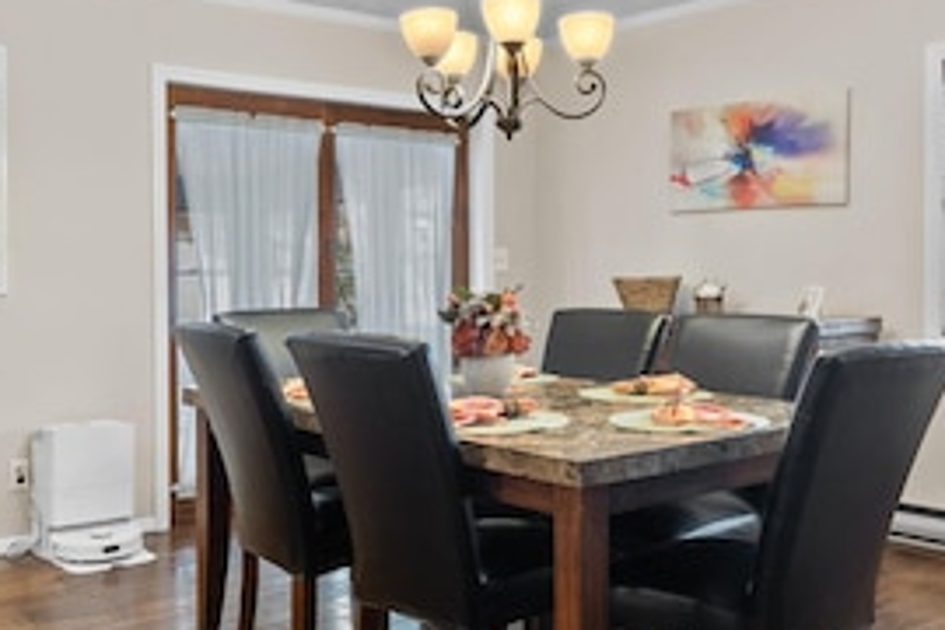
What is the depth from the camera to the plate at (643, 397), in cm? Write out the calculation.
Edges: (576, 392), (709, 399)
Physical size across the line of sight ≈ 35.9 cm
Apparent size = √((709 − 576)² + (399 − 392)²) = 133 px
Focal length ≈ 1180 px
Distance = focal length × physical size ÷ apparent size = 1180 × 35.9 ÷ 133 = 318.5 cm
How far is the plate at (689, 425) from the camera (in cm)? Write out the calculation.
Edges: (608, 421), (766, 424)
Physical size across the line of sight ≈ 35.1 cm
Apparent size = √((766 − 608)² + (424 − 421)²) = 158 px
Distance = focal length × physical size ÷ apparent size = 1180 × 35.1 ÷ 158 = 262.1 cm
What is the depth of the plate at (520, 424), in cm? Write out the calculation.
Edges: (454, 428), (571, 419)
Physical size across the line of sight ≈ 25.8 cm
Apparent size = √((571 − 454)² + (428 − 419)²) = 117 px
Distance = focal length × physical size ÷ apparent size = 1180 × 25.8 ÷ 117 = 260.2 cm
